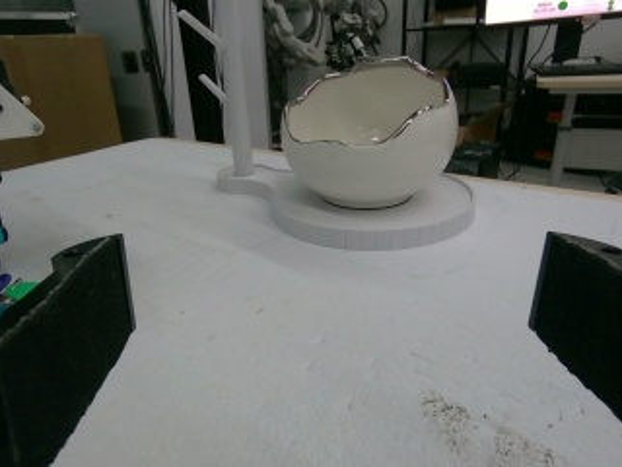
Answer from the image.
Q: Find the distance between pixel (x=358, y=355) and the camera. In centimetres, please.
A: approximately 19.4 centimetres
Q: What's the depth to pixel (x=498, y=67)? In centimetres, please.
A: approximately 274.0 centimetres
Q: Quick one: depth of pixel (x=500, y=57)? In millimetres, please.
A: approximately 2765 millimetres
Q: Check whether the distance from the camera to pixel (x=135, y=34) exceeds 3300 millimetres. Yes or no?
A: no
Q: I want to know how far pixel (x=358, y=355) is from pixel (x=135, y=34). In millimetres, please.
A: approximately 1927 millimetres
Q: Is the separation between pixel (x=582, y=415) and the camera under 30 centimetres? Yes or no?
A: yes
